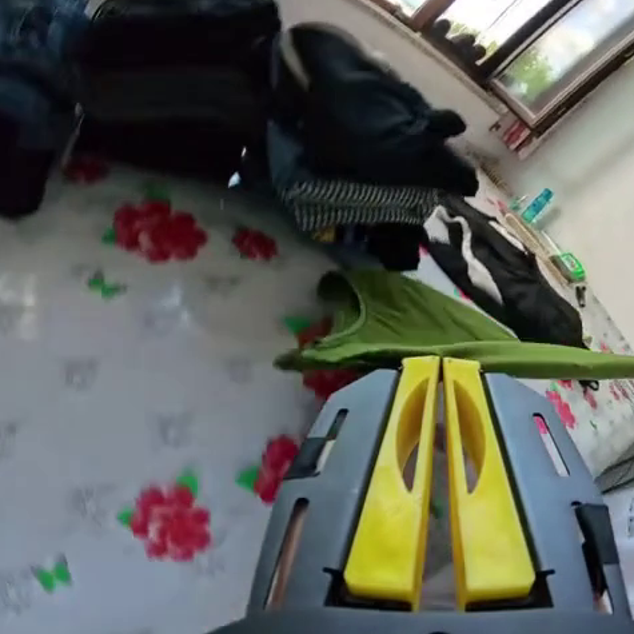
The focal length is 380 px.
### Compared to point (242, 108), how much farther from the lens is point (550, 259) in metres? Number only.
1.07

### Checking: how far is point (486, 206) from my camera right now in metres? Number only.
1.63

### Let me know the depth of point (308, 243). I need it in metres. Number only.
0.73

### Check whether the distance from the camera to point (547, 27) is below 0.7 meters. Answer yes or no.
No

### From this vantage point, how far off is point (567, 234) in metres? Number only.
1.78

